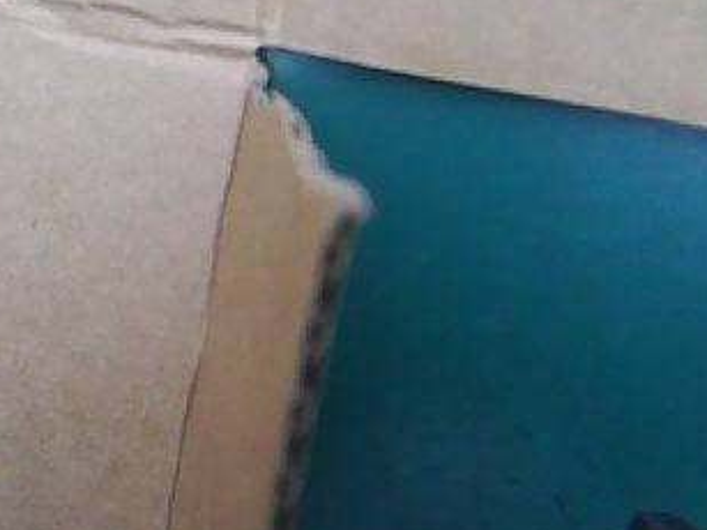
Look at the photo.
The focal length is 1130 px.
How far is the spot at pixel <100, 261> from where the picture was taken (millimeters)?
152 millimeters

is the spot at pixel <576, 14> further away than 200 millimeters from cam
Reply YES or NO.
NO

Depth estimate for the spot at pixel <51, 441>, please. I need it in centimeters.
16.0 centimeters

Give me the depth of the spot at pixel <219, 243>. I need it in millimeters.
148 millimeters

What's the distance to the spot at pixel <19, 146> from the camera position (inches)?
5.8 inches

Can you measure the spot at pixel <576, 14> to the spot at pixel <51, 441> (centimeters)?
9.1 centimeters

